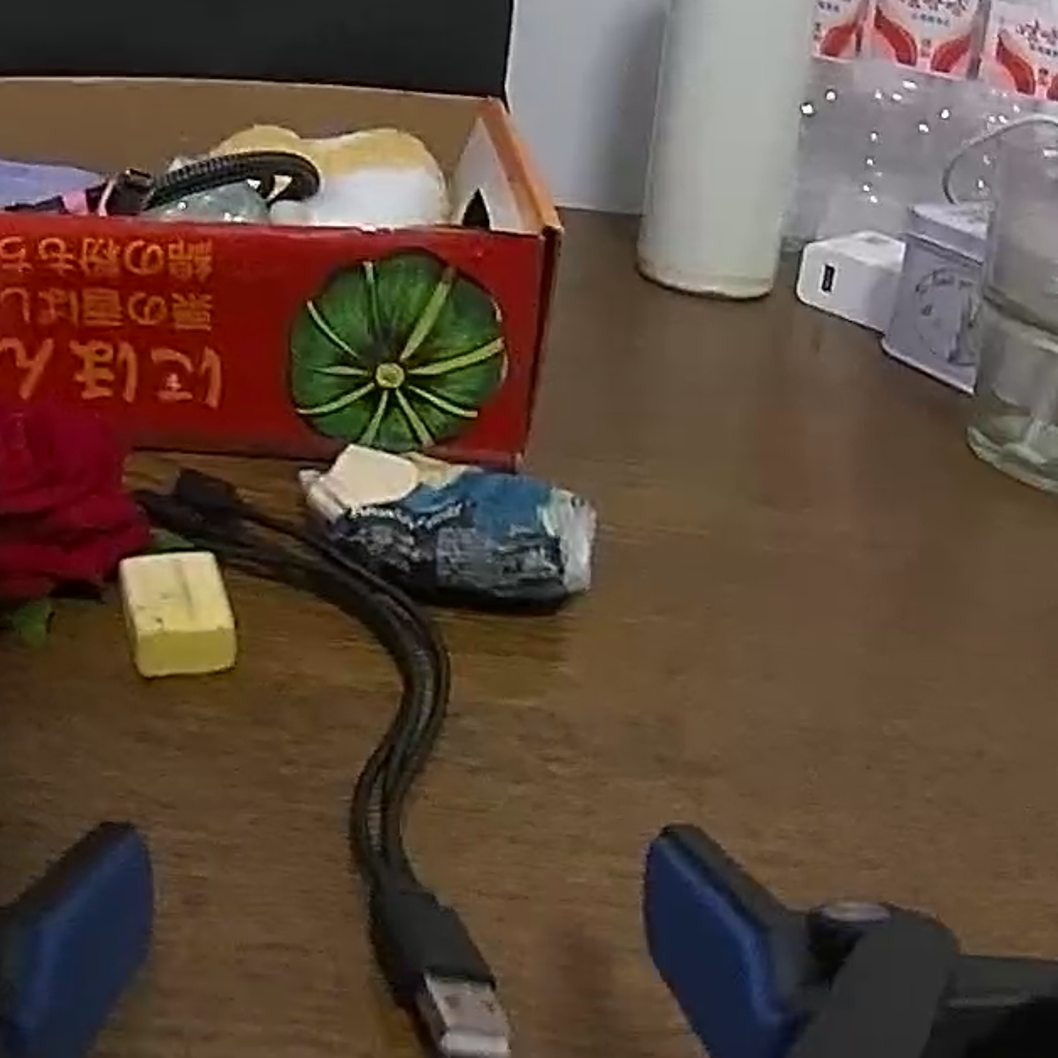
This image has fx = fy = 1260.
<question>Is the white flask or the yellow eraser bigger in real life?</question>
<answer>The white flask.</answer>
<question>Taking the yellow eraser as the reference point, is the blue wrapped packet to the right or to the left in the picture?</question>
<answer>Right.</answer>
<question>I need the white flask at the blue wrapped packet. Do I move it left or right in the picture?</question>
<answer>Left.</answer>
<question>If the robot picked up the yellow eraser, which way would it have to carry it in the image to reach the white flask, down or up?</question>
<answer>Up.</answer>
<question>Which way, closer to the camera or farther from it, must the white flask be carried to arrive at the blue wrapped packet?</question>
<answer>Closer.</answer>
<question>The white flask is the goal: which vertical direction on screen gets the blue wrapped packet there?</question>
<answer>Up.</answer>
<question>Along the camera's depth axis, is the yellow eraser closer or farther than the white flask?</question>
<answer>Closer.</answer>
